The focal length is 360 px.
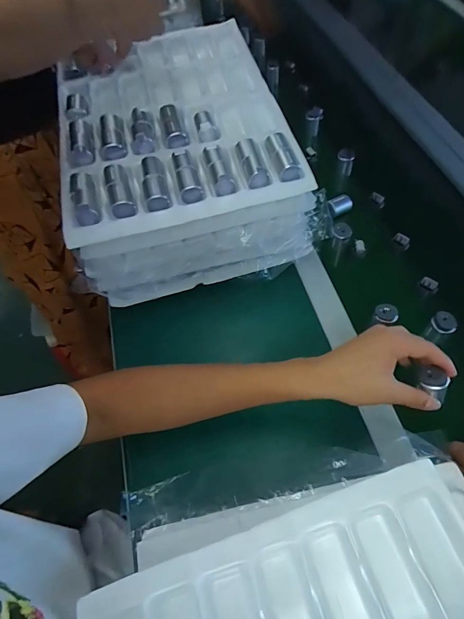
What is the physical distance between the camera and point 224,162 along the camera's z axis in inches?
19.15

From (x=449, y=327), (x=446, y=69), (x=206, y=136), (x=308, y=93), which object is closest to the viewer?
(x=449, y=327)

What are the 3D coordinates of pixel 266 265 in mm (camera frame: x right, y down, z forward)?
(55, -65, 557)

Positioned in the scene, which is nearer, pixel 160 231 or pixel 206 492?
pixel 206 492

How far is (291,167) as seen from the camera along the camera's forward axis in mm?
473

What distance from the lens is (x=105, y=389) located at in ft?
1.24

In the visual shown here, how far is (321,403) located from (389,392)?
0.349 feet

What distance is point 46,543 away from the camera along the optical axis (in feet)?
1.09

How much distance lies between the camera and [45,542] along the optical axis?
1.087 ft

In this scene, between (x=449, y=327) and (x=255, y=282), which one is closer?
(x=449, y=327)

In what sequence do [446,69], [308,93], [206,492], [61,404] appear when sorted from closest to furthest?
[61,404]
[206,492]
[308,93]
[446,69]

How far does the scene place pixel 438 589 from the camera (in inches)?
9.96

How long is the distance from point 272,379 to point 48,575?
273 mm

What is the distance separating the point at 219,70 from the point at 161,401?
2.001 ft

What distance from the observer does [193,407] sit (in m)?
0.37

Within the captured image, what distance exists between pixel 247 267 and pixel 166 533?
1.188ft

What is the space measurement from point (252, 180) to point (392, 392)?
0.31 metres

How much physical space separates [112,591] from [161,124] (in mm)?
598

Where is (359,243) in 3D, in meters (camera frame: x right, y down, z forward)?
(0.206, -0.104, 0.567)

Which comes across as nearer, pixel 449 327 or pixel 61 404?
pixel 61 404

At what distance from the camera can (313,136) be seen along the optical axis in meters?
0.77

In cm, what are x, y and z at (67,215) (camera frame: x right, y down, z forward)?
(-20.3, -11.6, 47.7)

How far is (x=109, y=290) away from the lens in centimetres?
52.8
